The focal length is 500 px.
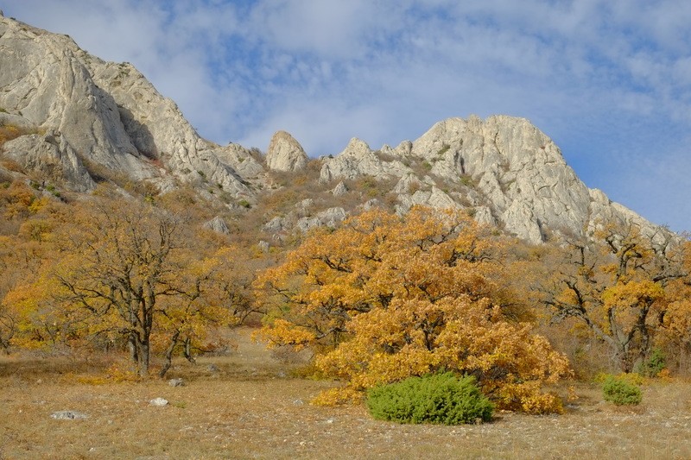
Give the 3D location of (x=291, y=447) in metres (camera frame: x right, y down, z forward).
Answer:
(-1.30, 5.24, 12.09)

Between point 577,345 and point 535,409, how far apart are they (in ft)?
60.9

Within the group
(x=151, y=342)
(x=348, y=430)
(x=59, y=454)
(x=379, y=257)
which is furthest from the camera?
(x=151, y=342)

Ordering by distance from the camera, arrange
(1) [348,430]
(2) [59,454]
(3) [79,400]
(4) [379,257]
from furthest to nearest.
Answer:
(4) [379,257] > (3) [79,400] > (1) [348,430] > (2) [59,454]

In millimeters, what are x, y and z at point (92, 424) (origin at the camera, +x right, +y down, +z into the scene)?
(-7183, 5525, 14273)

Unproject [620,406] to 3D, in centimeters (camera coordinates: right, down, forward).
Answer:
(1005, 647, 1834)

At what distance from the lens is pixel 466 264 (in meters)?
20.8

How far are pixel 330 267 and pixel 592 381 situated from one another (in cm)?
1622

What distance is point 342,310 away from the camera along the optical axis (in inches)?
957

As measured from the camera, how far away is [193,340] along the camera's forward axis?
26.7 meters

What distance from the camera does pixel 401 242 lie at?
23125mm

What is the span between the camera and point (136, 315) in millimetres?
25562

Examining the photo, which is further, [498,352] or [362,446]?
[498,352]

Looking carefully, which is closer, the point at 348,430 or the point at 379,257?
the point at 348,430

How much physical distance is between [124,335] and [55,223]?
51.3 m

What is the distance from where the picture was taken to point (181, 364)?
33969 millimetres

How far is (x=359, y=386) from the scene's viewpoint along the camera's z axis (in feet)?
62.3

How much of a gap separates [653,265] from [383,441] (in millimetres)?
27880

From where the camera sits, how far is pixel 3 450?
36.3 feet

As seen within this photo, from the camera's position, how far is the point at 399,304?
60.0 feet

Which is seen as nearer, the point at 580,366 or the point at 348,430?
the point at 348,430

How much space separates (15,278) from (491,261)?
128ft

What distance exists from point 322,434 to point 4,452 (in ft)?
24.4
